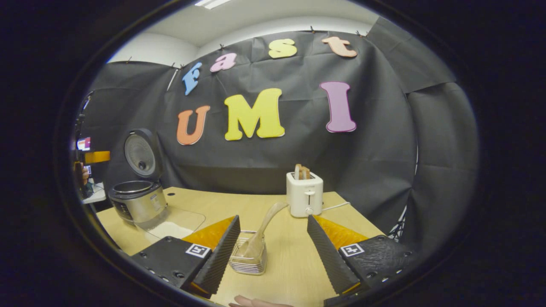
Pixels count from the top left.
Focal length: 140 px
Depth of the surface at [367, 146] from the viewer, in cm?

I'd say 58.6 centimetres.

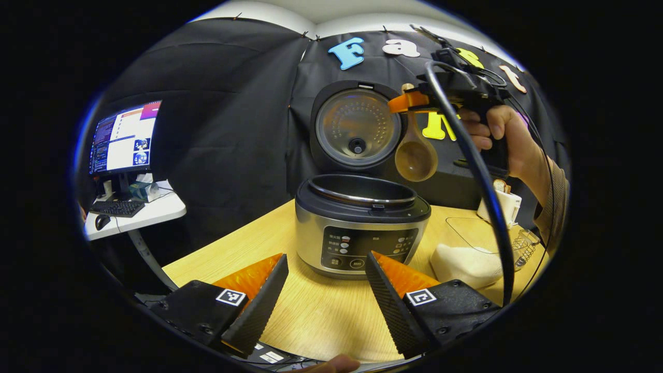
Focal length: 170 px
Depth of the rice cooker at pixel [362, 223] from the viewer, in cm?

I'd say 16.8 centimetres.

